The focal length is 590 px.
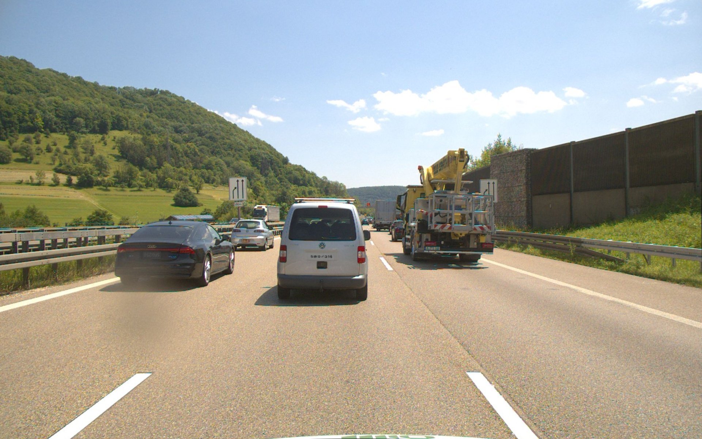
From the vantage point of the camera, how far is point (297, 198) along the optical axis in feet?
37.8

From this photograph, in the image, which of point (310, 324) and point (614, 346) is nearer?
point (614, 346)

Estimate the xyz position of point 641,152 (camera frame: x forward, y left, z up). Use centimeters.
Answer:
(2869, -1384, 292)

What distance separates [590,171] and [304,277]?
2669 cm

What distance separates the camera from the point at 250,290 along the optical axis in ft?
41.5

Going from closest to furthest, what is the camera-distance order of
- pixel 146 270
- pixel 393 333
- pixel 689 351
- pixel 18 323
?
pixel 689 351
pixel 393 333
pixel 18 323
pixel 146 270

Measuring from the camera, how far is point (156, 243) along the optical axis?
12.2 metres

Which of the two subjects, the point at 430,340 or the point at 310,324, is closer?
the point at 430,340

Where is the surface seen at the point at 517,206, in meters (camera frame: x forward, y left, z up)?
(40.93, -11.16, 0.64)

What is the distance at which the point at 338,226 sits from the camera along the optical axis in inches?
425

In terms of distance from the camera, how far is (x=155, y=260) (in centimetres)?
1196

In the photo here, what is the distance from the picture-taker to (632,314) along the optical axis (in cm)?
968

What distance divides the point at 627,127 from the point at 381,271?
62.4 feet

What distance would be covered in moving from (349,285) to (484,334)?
125 inches

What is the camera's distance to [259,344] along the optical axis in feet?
23.4

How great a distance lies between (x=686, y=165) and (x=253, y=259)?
742 inches

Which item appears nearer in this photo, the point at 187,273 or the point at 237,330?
the point at 237,330

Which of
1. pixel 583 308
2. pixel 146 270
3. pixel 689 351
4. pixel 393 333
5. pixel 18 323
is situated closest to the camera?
pixel 689 351

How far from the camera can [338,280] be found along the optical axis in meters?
10.4

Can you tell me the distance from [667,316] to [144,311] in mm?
8441

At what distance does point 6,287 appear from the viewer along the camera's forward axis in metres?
12.6

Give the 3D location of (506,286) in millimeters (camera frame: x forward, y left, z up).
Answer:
(13809, -3493, -1569)

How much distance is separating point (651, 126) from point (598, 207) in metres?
5.71
